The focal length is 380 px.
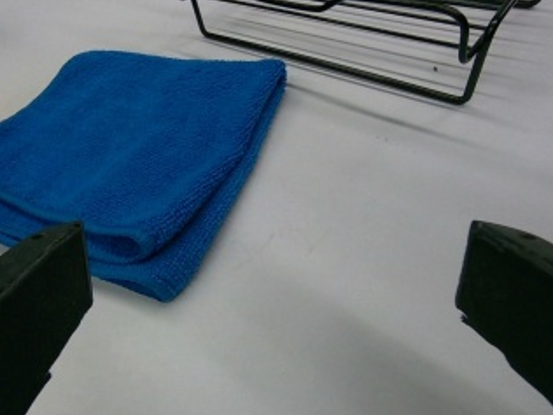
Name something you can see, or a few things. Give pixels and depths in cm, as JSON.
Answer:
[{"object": "rack", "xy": [373, 30], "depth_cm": 26.6}, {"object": "cloth", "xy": [119, 146], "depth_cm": 20.6}]

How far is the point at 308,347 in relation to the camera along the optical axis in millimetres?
140

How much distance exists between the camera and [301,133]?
212 mm

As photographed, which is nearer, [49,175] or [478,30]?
[49,175]

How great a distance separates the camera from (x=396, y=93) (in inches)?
8.78

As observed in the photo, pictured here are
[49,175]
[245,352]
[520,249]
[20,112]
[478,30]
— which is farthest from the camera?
[478,30]

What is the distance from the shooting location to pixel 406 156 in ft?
0.632

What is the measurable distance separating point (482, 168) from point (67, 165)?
21.0 centimetres

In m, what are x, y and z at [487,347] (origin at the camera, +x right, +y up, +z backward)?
(0.070, -0.047, -0.135)

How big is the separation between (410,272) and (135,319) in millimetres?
112

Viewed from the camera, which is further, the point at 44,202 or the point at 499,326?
the point at 44,202

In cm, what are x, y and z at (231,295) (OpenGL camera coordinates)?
(-1.9, -3.6, -15.6)

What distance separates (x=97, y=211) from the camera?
6.90 inches

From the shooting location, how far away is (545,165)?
0.589 feet

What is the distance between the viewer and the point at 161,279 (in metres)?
0.152

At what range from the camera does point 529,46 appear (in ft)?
0.766

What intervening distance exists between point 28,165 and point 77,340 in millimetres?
111

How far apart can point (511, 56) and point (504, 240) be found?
19.4 cm
